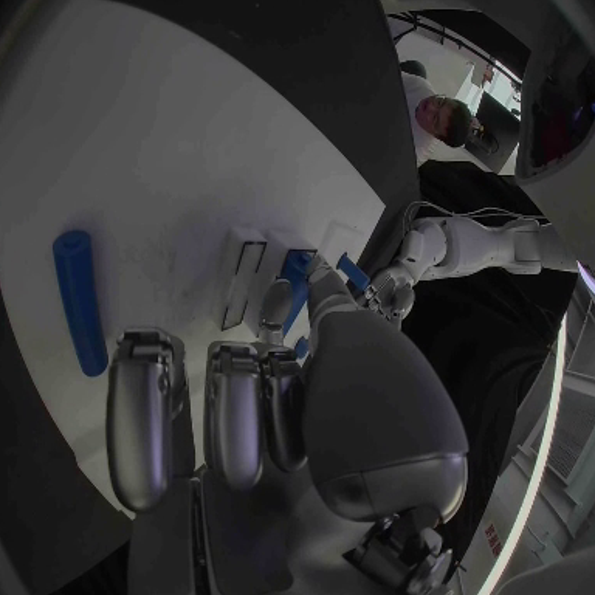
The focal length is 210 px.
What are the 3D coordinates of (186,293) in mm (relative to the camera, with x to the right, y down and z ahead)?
(-64, -3, 111)

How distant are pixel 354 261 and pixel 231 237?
24.5 cm

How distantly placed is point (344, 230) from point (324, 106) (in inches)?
5.09

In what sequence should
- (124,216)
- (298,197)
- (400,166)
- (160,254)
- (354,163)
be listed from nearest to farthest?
(124,216)
(160,254)
(298,197)
(354,163)
(400,166)

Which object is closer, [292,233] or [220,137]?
[220,137]

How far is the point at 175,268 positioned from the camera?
0.098 metres

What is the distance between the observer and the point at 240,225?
4.71 inches

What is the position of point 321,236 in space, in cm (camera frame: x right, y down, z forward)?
(2.3, -4.8, 20.0)

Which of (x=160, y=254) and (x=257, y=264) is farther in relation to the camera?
(x=257, y=264)

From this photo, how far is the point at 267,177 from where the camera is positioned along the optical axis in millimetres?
116

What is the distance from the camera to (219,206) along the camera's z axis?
0.101 meters

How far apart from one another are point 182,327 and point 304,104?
131 mm

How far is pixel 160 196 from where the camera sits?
74 millimetres

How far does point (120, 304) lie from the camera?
0.079 metres

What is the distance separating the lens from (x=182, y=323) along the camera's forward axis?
118 mm

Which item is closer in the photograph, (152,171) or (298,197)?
(152,171)

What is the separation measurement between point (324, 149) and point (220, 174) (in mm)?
83

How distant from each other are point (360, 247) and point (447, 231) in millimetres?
255

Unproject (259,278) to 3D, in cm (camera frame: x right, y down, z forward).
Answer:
(-2.5, -1.1, 13.9)

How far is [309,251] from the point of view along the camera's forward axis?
0.523 feet

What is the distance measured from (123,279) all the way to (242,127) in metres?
0.078

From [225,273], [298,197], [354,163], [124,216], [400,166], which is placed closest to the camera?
[124,216]

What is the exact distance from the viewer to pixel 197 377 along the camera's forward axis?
15.7 cm
